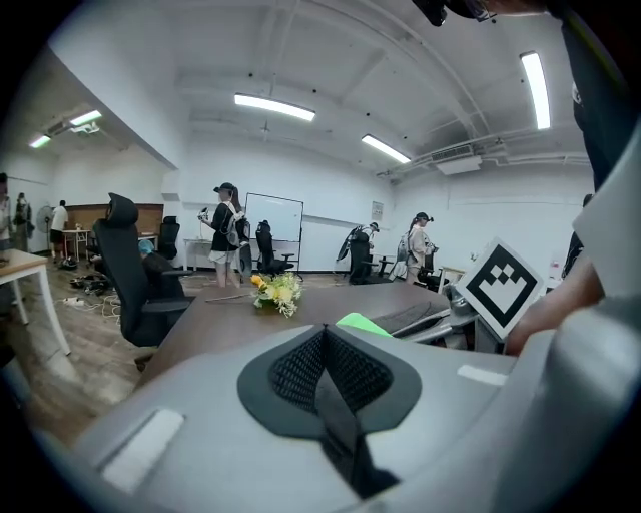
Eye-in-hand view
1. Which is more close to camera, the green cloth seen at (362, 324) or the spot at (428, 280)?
the green cloth seen at (362, 324)
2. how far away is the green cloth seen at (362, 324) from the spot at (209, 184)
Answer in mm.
3645 mm
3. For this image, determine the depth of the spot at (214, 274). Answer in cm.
271.9 cm
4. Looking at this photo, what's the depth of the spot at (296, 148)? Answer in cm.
313.7 cm
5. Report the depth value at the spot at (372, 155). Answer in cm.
336.1 cm
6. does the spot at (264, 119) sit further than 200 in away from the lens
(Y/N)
N
